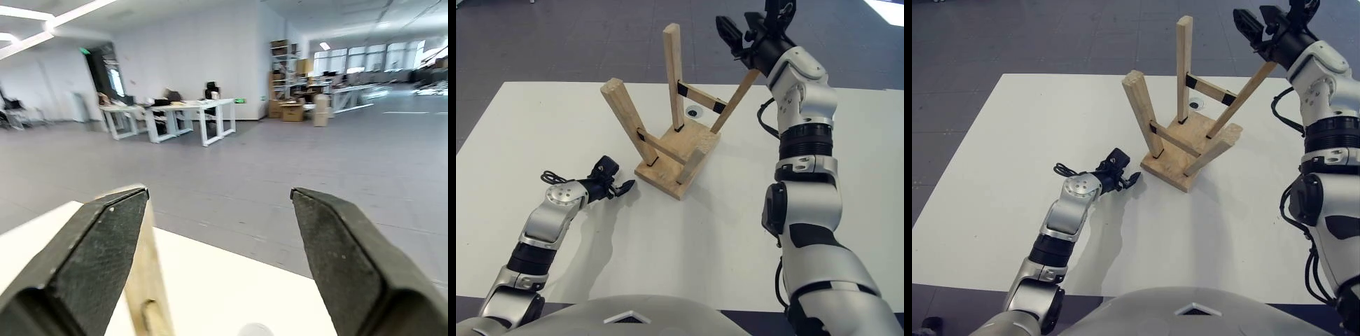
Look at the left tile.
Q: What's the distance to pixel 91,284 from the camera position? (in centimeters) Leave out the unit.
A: 6.1
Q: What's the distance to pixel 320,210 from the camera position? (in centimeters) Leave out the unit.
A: 7.5
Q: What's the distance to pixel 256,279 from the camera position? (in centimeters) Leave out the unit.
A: 36.1
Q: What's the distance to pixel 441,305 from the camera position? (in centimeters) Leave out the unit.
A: 4.1
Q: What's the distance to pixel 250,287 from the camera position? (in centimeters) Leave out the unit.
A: 34.8
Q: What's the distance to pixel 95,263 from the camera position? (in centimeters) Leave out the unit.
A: 6.3
